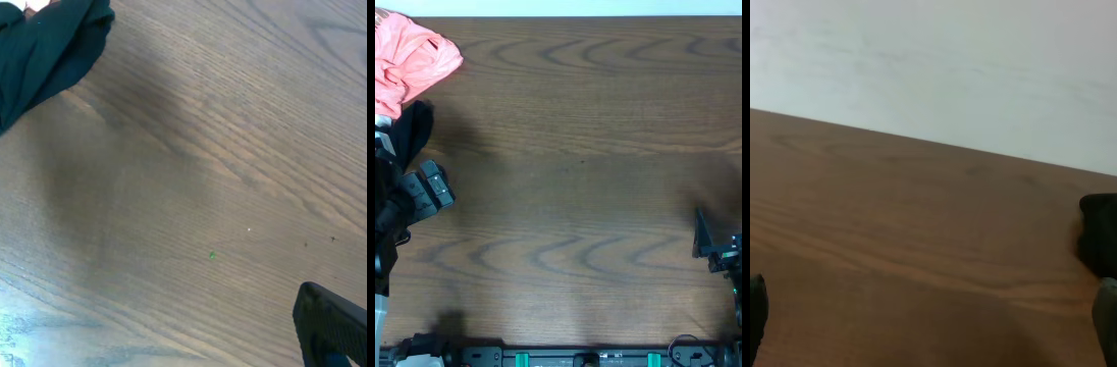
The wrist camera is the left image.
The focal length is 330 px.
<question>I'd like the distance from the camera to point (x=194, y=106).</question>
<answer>37.3 centimetres.</answer>
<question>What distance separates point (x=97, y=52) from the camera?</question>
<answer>33.1 centimetres.</answer>
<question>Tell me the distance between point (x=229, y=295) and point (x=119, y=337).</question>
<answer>11.7 centimetres.</answer>
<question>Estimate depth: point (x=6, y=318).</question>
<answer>25.9 centimetres.</answer>
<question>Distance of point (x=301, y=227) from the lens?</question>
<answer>39.6 centimetres.</answer>
